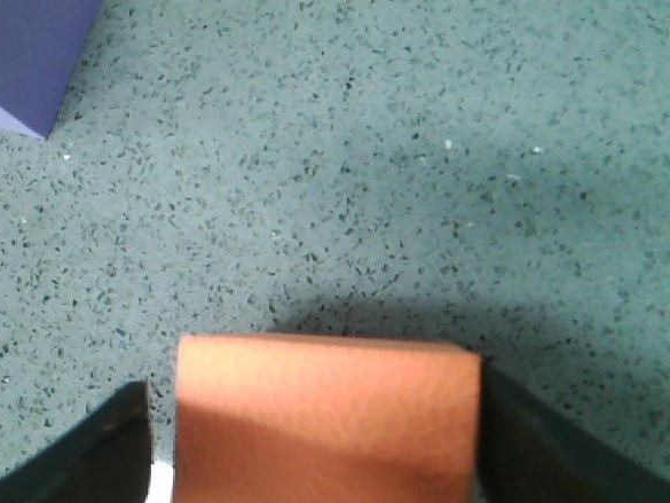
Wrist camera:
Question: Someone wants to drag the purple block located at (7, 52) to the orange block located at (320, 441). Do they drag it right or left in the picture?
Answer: Right.

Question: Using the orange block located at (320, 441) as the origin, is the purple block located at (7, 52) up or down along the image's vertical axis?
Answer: Up.

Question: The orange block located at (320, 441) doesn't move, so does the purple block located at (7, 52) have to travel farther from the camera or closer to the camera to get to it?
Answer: Closer.

